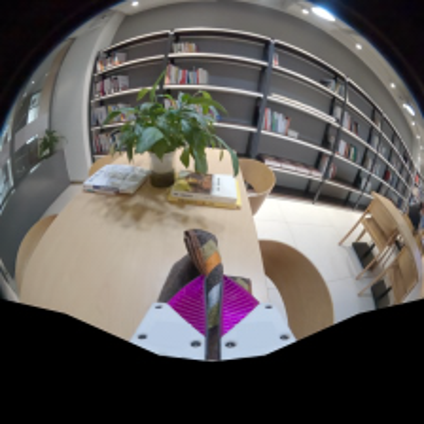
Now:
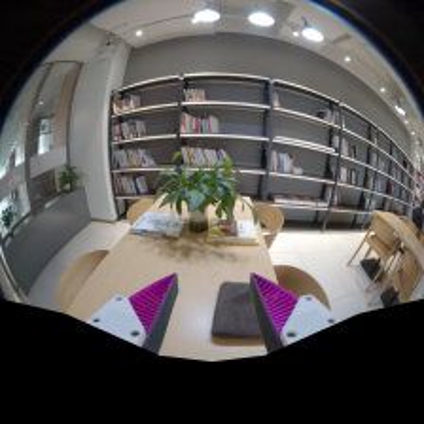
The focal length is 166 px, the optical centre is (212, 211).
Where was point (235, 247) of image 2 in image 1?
[207, 209]
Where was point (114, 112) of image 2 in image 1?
[97, 70]
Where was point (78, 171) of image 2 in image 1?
[58, 134]
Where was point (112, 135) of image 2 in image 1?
[93, 93]
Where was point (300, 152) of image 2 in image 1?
[297, 115]
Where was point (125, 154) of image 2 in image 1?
[105, 110]
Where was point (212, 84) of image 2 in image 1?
[206, 39]
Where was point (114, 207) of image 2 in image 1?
hidden
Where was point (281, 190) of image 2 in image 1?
[272, 151]
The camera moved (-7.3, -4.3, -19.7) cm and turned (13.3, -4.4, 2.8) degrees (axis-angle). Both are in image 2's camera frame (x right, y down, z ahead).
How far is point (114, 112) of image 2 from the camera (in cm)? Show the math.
Match in image 1: (97, 70)
Lens distortion: too large to triangulate
Depth ≈ 170.1 cm
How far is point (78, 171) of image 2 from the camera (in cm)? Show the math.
Match in image 1: (58, 134)
Lens distortion: too large to triangulate
Depth ≈ 196.2 cm
